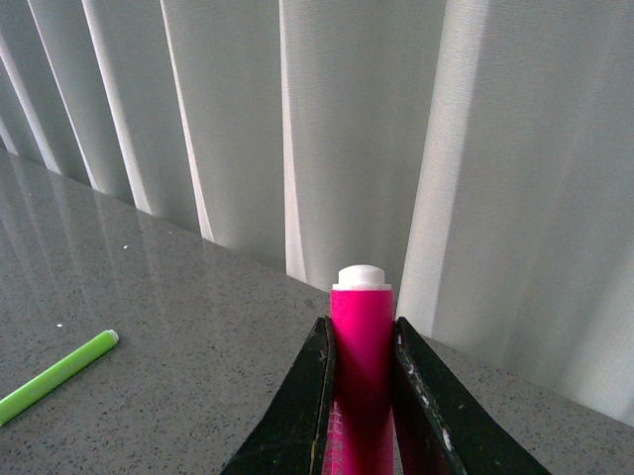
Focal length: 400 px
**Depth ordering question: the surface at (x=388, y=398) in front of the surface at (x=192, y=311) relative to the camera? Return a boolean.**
True

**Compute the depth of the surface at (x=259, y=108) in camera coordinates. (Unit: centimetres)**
41.1 centimetres.

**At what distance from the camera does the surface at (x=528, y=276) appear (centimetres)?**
Close to 34.2 centimetres.

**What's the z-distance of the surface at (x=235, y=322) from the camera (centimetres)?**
Estimated at 39.7 centimetres.

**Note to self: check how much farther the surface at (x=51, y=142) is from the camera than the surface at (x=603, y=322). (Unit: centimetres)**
Roughly 42.2 centimetres farther from the camera.

